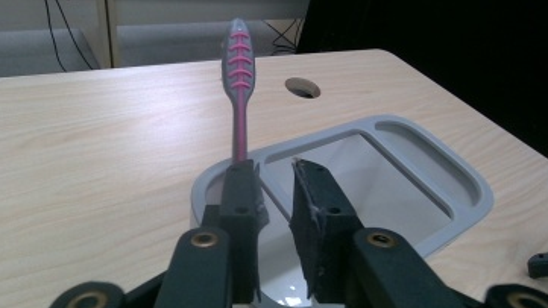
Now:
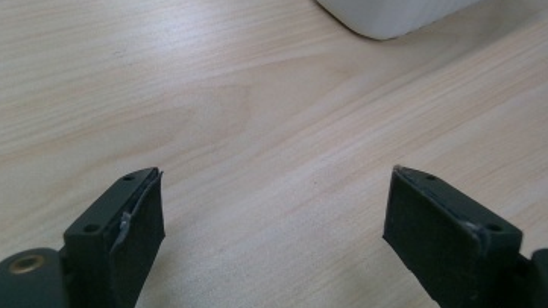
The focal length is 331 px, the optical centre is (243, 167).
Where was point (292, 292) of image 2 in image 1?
out of view
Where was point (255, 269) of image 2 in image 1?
out of view
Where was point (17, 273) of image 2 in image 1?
on the gripper
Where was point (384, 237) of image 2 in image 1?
on the gripper
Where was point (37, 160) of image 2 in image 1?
out of view
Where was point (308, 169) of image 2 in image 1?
out of view
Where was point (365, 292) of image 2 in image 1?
out of view
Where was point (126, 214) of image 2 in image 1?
on the gripper
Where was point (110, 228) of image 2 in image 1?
on the gripper
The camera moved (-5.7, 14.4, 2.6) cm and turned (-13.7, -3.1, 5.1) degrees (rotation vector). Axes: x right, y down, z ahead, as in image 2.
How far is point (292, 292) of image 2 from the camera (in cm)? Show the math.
In image 1: out of view, so can't triangulate
Depth ≈ 11.1 cm
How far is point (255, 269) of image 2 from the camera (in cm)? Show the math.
In image 1: out of view, so can't triangulate
Depth ≈ 11.4 cm
